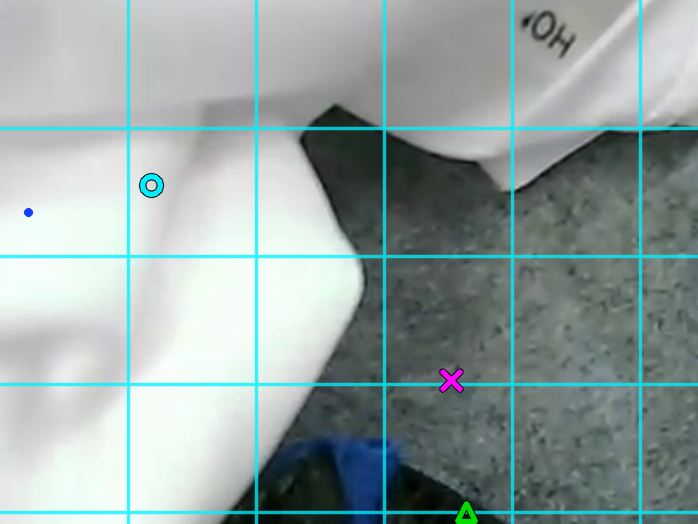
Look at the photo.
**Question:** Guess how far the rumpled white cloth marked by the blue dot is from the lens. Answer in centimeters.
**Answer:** ~7.7 centimetres

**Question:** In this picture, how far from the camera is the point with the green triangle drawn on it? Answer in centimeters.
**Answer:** ~11.2 centimetres

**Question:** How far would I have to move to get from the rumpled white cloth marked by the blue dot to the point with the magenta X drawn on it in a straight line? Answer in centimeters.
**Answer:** ~7.5 centimetres

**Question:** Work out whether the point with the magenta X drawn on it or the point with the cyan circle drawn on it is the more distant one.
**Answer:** the point with the magenta X drawn on it

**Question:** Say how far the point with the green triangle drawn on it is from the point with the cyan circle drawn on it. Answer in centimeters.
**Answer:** ~5.6 centimetres

